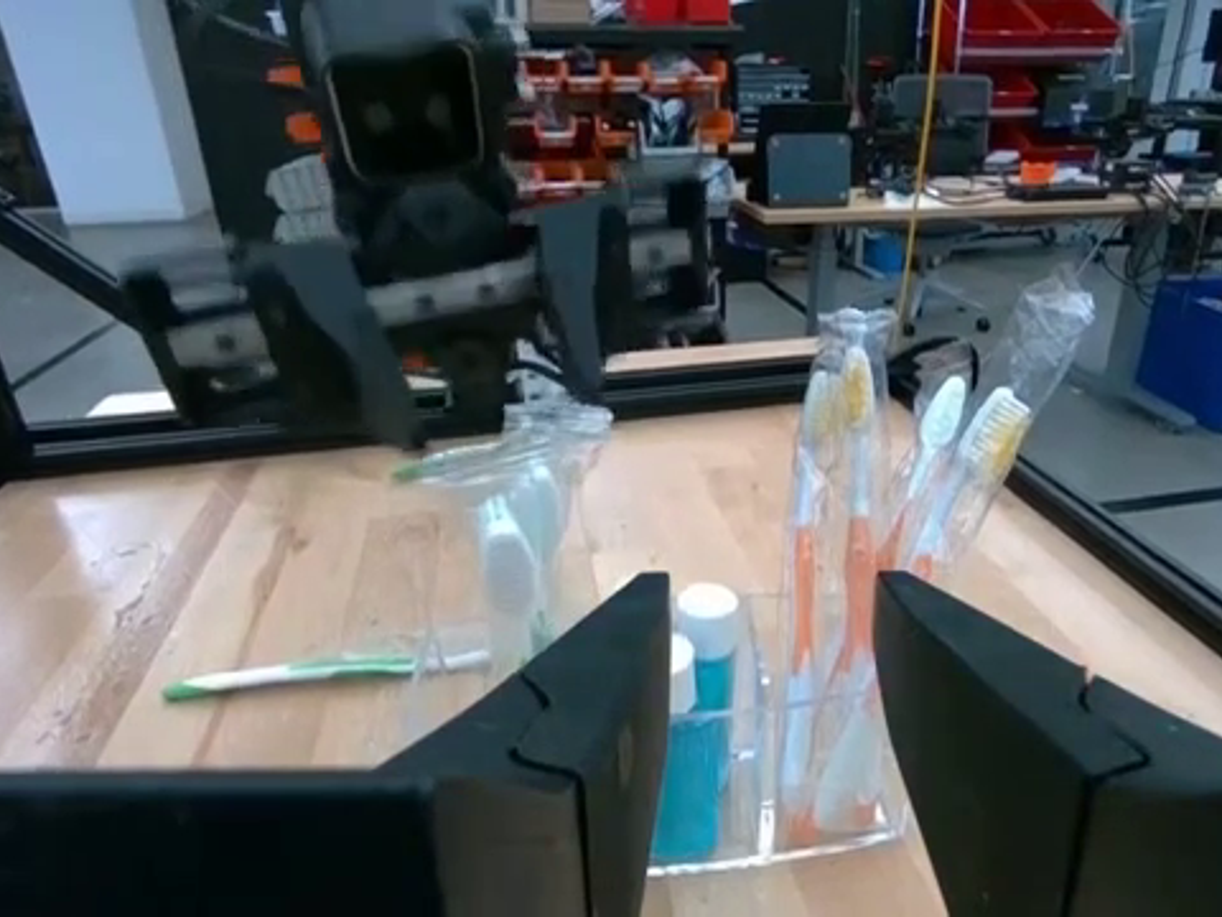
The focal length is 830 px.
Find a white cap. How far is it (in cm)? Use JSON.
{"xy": [706, 602], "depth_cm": 30.6}
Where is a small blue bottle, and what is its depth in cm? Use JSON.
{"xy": [691, 790], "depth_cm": 29.5}
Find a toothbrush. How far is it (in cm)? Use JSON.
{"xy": [945, 416], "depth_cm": 32.8}
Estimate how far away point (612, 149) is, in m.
2.263
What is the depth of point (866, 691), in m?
0.312
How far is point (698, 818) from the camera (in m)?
0.302
